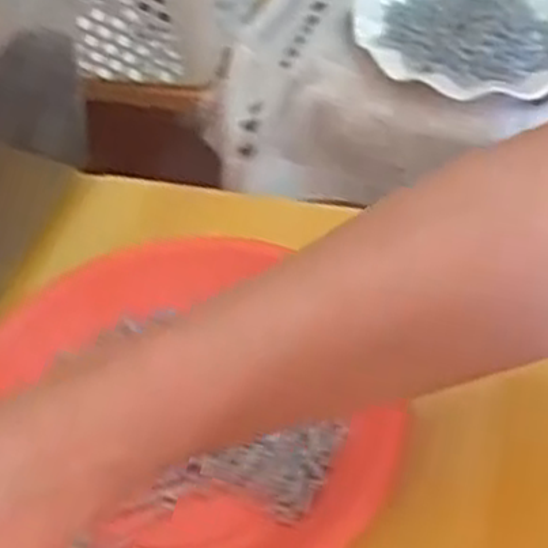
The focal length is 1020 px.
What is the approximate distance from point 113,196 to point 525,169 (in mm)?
308

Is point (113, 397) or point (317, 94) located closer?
point (113, 397)

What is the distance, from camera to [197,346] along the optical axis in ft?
1.025

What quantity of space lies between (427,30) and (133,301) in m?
0.300

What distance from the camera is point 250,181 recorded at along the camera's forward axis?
2.221 feet

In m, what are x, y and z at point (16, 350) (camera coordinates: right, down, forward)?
(-0.120, 0.035, 0.503)

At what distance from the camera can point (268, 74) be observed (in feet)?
2.273

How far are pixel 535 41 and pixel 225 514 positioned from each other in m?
0.386

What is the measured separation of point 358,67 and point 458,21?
0.077m

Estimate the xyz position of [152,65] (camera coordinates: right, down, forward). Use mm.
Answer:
(-82, -143, 700)

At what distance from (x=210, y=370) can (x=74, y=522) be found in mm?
56

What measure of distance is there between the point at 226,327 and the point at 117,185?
29.1cm

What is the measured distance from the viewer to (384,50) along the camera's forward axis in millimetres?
683

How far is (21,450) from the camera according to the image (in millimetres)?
286

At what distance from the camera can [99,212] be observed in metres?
0.591

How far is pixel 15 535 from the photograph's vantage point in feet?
0.916

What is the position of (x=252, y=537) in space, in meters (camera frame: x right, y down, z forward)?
(-0.008, 0.107, 0.432)

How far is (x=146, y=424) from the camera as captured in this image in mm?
301

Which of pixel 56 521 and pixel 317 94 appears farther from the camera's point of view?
pixel 317 94

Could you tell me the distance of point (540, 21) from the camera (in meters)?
0.679
